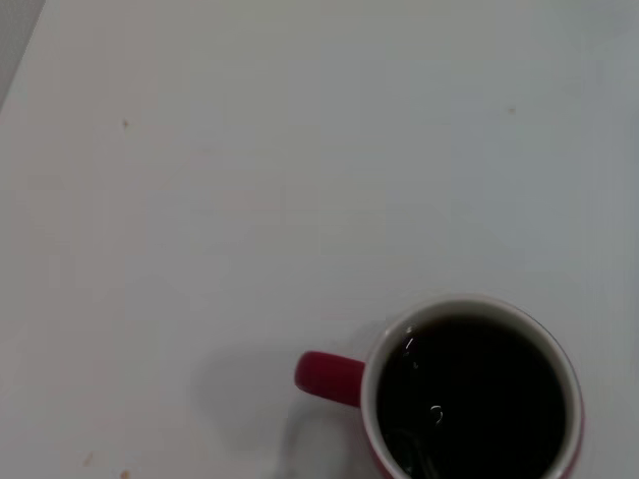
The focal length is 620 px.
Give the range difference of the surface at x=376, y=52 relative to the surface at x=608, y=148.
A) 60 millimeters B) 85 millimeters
A) 60 millimeters
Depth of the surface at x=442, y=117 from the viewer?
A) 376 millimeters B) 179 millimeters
A) 376 millimeters
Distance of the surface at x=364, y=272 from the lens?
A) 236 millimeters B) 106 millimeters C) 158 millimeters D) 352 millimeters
D) 352 millimeters
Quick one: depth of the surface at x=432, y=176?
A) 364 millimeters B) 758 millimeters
A) 364 millimeters
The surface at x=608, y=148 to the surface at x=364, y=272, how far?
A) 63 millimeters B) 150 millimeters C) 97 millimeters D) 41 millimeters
B) 150 millimeters
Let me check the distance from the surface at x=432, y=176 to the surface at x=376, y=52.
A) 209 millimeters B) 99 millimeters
B) 99 millimeters
